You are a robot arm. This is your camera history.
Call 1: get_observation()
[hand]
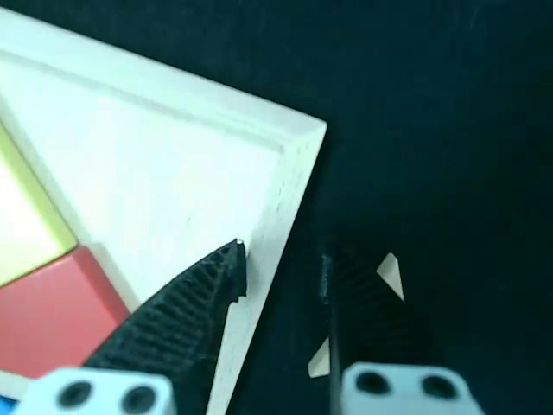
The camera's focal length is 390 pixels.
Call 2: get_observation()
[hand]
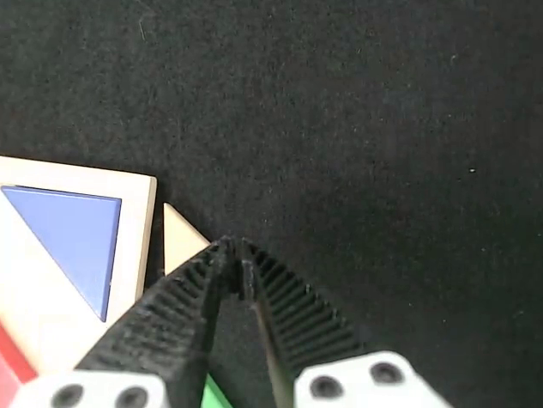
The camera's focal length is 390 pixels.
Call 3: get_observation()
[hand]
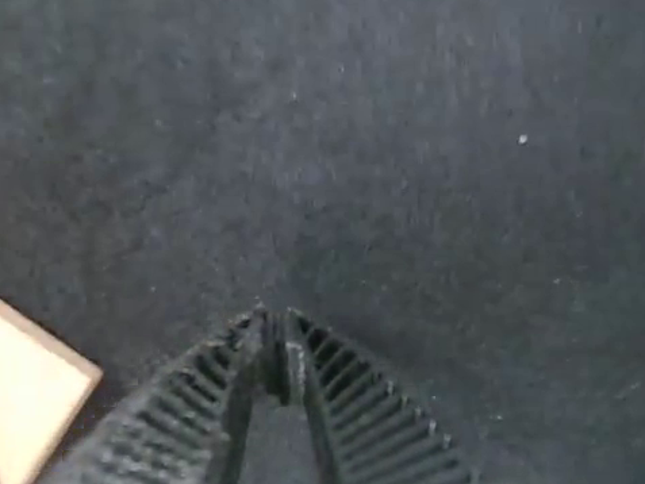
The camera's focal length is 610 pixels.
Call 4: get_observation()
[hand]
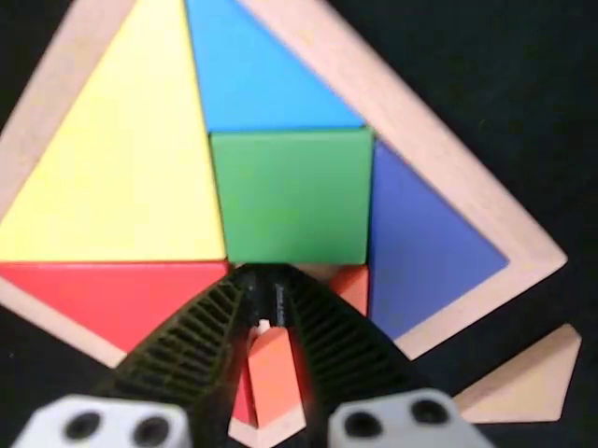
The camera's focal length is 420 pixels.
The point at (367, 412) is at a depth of 7.6 cm.
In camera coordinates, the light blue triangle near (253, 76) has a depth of 9.9 cm.
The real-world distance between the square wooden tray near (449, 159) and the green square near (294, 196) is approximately 4.0 cm.
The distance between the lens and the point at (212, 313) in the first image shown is 9.7 cm.
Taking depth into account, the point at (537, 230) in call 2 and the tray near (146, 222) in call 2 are 15.9 cm apart.
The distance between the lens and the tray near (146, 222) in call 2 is 15.8 cm.
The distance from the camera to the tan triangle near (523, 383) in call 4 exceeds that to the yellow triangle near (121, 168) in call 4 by 2.3 cm.
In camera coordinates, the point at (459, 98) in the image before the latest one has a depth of 13.3 cm.
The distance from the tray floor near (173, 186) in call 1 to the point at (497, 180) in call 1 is 10.4 cm.
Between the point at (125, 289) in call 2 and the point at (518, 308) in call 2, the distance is 15.8 cm.
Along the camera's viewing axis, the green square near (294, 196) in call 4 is 11.4 cm out.
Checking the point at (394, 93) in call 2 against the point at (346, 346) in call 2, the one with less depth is the point at (346, 346) in call 2.
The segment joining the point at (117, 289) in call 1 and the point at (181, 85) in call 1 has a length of 7.3 cm.
